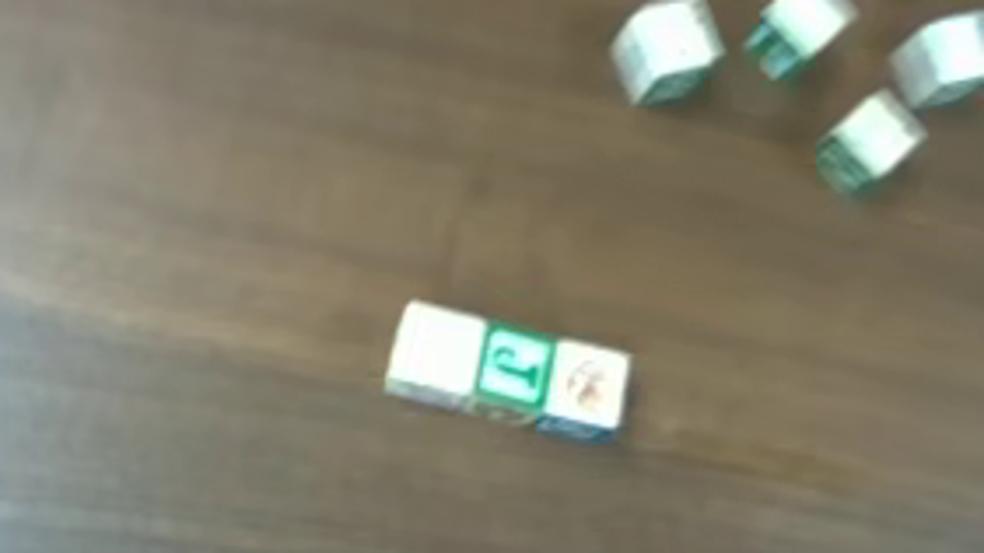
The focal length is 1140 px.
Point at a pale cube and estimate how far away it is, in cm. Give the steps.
Pixel: (667, 47)
Opposite edges: (618, 63), (716, 36)
Size in pixels = sqrt((716 - 618)**2 + (63 - 36)**2) = 102 px
True size ~ 4.4 cm
Distance = focal length * true size / size in pixels = 1140 * 4.4 / 102 = 49.2 cm
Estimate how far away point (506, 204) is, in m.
0.487
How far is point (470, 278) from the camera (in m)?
0.476
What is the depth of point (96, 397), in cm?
42.6
